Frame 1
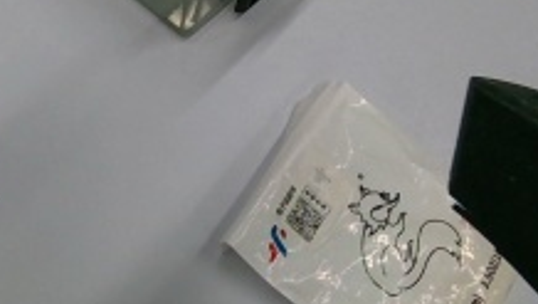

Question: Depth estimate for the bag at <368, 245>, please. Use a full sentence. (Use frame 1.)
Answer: The bag at <368, 245> appears at a camera distance of 0.190 m.

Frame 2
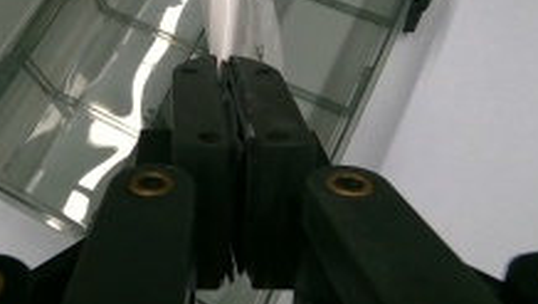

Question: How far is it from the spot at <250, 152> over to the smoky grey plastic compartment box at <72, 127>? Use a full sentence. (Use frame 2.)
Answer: Measured in 3D, the distance from the spot at <250, 152> to the smoky grey plastic compartment box at <72, 127> is 0.167 m.

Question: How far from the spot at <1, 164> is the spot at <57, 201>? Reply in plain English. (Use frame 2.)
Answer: Straight-line distance, the spot at <57, 201> to the spot at <1, 164>: 0.030 m.

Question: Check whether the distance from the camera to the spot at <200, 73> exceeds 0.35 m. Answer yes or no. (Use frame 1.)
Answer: No

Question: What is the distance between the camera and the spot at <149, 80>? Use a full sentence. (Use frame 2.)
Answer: The estimated depth of the spot at <149, 80> from the camera is 0.236 m.

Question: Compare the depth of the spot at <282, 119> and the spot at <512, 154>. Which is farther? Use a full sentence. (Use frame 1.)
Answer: Looking at the spot at <282, 119> and the spot at <512, 154>, the one further back is the spot at <282, 119>.

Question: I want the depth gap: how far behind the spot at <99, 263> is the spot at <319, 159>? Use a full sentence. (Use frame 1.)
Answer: The depth gap between the spot at <99, 263> and the farther spot at <319, 159> is 0.035 m.

